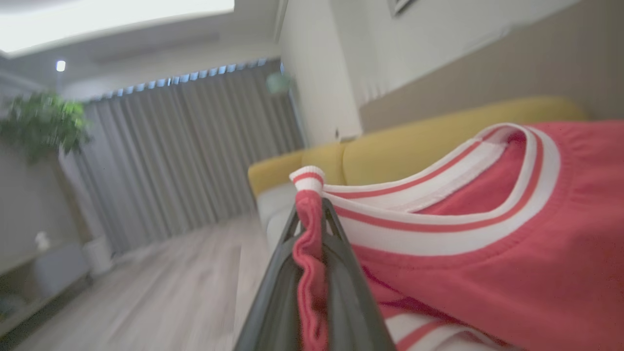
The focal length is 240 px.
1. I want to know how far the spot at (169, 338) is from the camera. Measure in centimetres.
113.4 centimetres
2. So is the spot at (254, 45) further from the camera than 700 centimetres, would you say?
no
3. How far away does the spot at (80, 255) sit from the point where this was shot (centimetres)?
210.3 centimetres
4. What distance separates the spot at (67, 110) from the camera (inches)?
91.5 inches
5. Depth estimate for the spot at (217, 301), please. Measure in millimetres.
1345 millimetres
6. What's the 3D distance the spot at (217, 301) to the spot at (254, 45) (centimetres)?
333.3 centimetres
